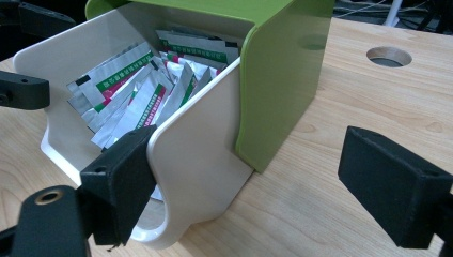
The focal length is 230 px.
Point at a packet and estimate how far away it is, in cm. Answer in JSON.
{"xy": [217, 50], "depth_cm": 18.6}
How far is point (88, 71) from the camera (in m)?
0.18
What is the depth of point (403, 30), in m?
0.33
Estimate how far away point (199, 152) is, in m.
0.10
